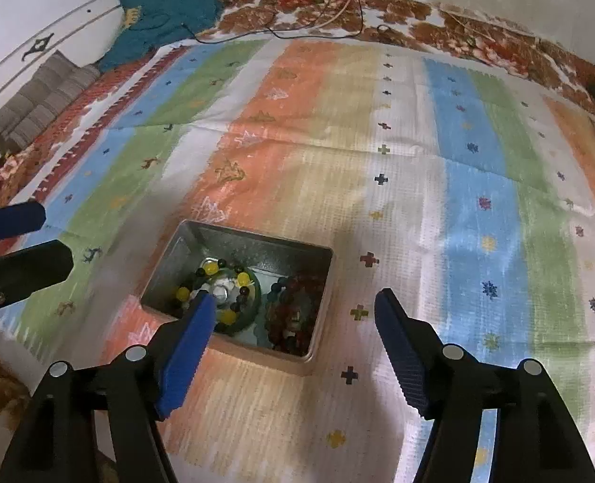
Question: In terms of distance from the camera, by what margin does the spot at (147, 100) exceed the spot at (202, 171) (inches)? Number only.
Answer: 5

Question: distance from camera to the spot at (371, 433) (inches)? Number only.
Answer: 7

Question: the depth at the spot at (506, 327) (inches)? Number only.
Answer: 9

